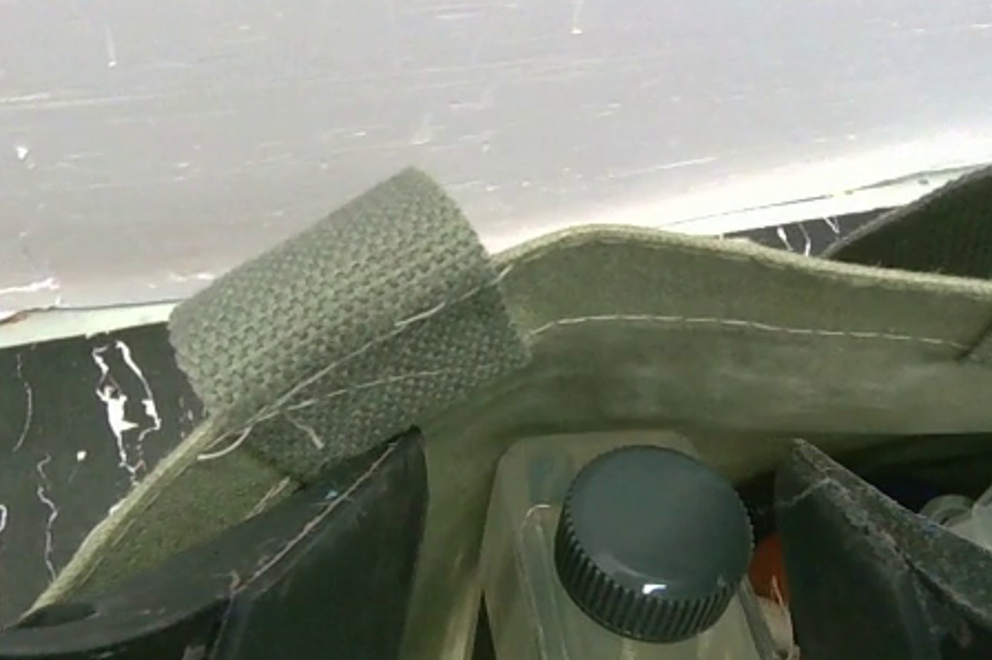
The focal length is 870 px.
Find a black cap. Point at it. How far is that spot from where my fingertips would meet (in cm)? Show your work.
Where the fingertips would meet: at (595, 455), depth ≈ 14.9 cm
Black cap: at (654, 528), depth ≈ 15.2 cm
Forward = object depth − fingertip depth = 15.2 − 14.9 = 0.3 cm
Right of the fingertips ≈ 1.0 cm
Down from the fingertips ≈ 1.3 cm
Distance = √(forward² + right² + down²) = √(0.3² + 1.0² + 1.3²) = 1.7 cm
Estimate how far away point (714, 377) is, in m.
0.16
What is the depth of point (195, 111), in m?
0.30
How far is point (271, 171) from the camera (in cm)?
33.3
